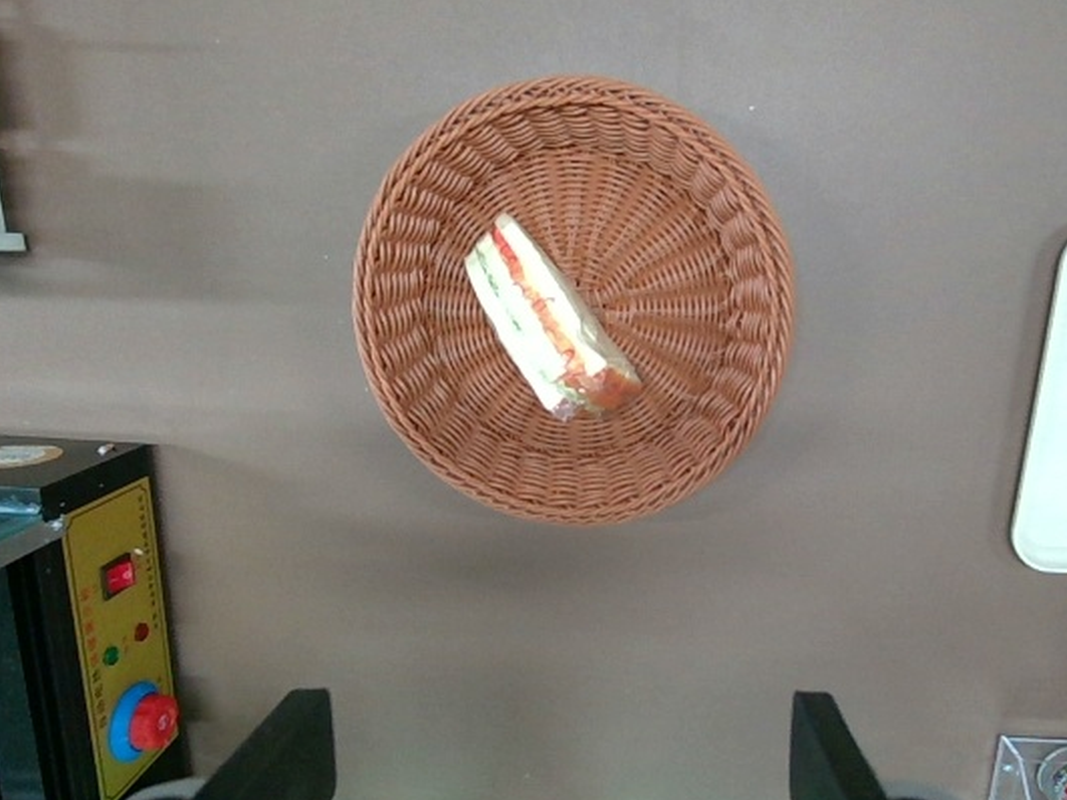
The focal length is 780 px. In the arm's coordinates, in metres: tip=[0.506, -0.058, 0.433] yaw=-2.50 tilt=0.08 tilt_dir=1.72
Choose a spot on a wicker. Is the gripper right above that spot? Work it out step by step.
Wicker: at (627, 189)
Going straight down, the gripper lands at: (627, 389)
Gap right in the image ≈ 0.003 m
Gap up in the image ≈ 0.140 m
Image right, in the arm's axes = (cos(yaw), sin(yaw)) = (cos(-2.50), sin(-2.50)) = (-0.801, -0.598)
Image up, in the arm's axes = (-sin(yaw), cos(yaw)) = (0.598, -0.801)
Move = gap right × image right + gap up × image up = 0.003 × (-0.801, -0.598) + 0.140 × (0.598, -0.801) = (0.081, -0.114) m
New position = tip + move = (0.506, -0.058) + (0.081, -0.114) = (0.587, -0.172) m
Distance to move = √(0.081² + (-0.114)²) = 0.140 m
Lined up (within 0.02 m)? 0.140 ≥ 0.02, so no
